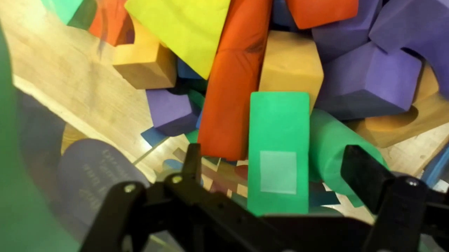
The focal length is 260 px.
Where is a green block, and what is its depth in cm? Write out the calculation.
Position in the image: (279, 124)
Opposite edges: (248, 153), (308, 154)
Size in the image = √((308 − 248)² + (154 − 153)²) = 60 px
True size ≈ 3.6 cm
Distance from the camera = focal length × true size ÷ size in the image = 260 × 3.6 ÷ 60 = 15.6 cm
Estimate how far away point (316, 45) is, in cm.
18.9
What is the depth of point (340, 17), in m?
0.165
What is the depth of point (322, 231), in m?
0.087
